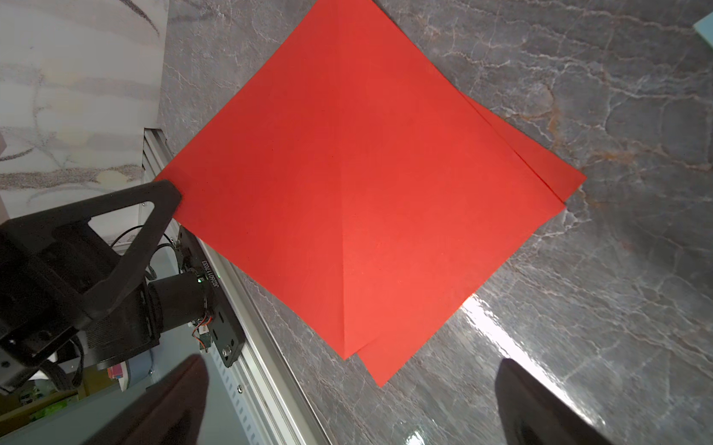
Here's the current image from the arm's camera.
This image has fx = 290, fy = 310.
**Question:** Distance of pixel x=397, y=287 from the lens? Answer in metres.
**Answer:** 0.199

**Question:** How much distance lies between pixel x=305, y=83 and pixel x=397, y=287, point to point? Answer in metres.
**Answer:** 0.155

**Question:** How far is pixel x=206, y=73 from me, looking through this camera? Answer in metres.
**Answer:** 0.336

**Question:** how far away is pixel x=427, y=377 from the camera in this shot
Answer in metres.
**Answer:** 0.196

**Question:** pixel x=77, y=439 or pixel x=511, y=127 nearer to camera
**Answer:** pixel x=511, y=127

**Question:** Where along the depth axis is pixel x=94, y=294, counting from the camera? Answer in metres.
**Answer:** 0.176

**Question:** Say the depth of pixel x=305, y=83. Answer in metres.
**Answer:** 0.214

**Question:** How far is it from pixel x=427, y=377 over to pixel x=511, y=127? Answer in metres.
**Answer:** 0.152

